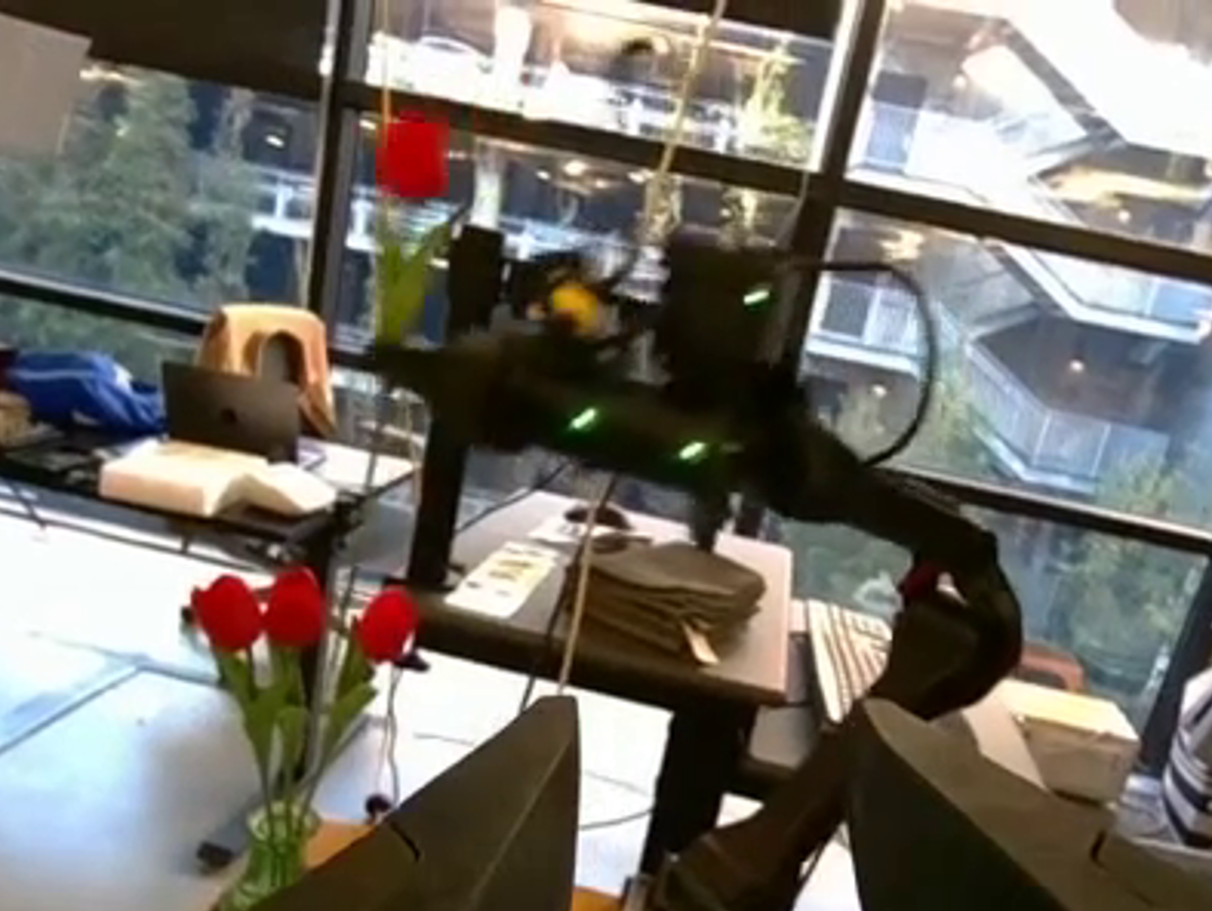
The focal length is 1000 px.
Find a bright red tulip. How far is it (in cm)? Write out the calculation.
Location: (296, 601)
Edges: (296, 570), (296, 647)
Size in pixels = 647 - 570 = 77 px
Real size ≈ 4.4 cm
Depth = focal length × real size / size in pixels = 1000 × 4.4 / 77 = 57.1 cm
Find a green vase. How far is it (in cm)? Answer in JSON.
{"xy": [284, 829], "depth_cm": 65.5}
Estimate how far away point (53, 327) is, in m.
3.445
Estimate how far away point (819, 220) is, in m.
3.230
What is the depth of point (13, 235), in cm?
338.5
